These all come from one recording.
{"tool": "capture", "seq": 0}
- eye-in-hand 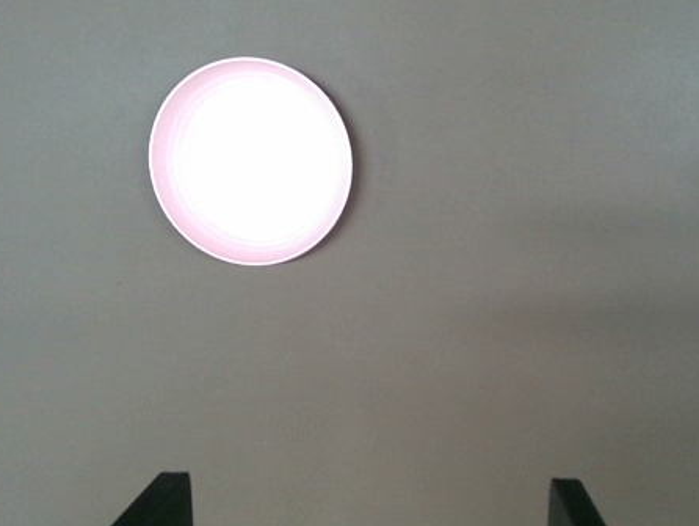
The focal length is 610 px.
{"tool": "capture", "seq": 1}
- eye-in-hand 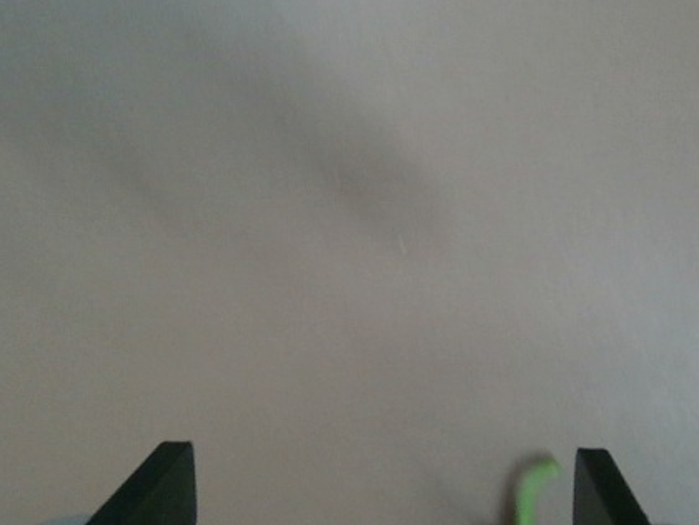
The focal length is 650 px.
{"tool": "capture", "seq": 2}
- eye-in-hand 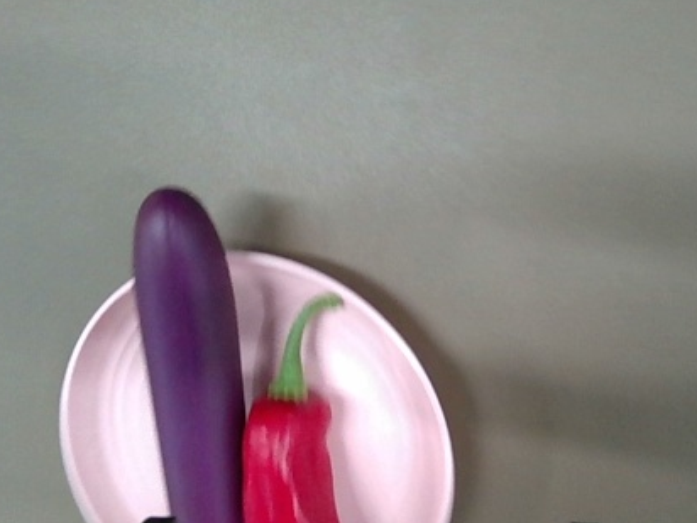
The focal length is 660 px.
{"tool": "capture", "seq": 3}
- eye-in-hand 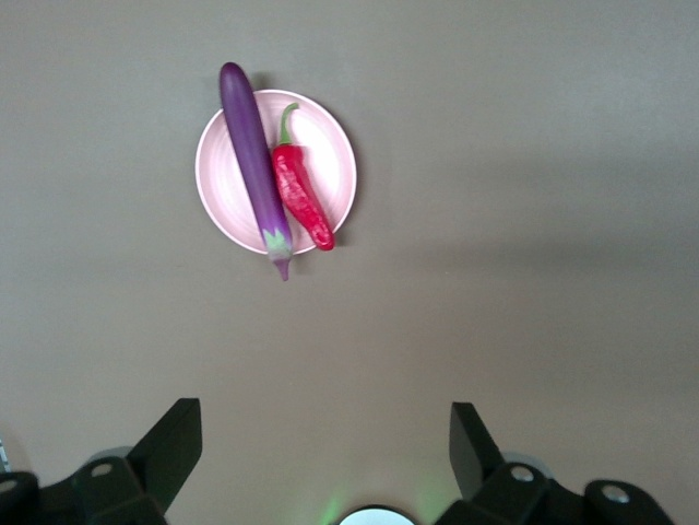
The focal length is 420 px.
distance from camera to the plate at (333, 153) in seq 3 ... 51.1 cm
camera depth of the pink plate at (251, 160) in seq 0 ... 61.5 cm
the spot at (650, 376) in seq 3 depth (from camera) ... 56.8 cm
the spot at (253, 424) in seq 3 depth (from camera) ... 65.3 cm
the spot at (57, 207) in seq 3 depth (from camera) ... 57.5 cm
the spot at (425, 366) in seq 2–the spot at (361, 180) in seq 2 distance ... 9.1 cm
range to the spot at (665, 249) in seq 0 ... 59.3 cm
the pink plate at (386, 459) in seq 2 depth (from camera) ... 30.9 cm
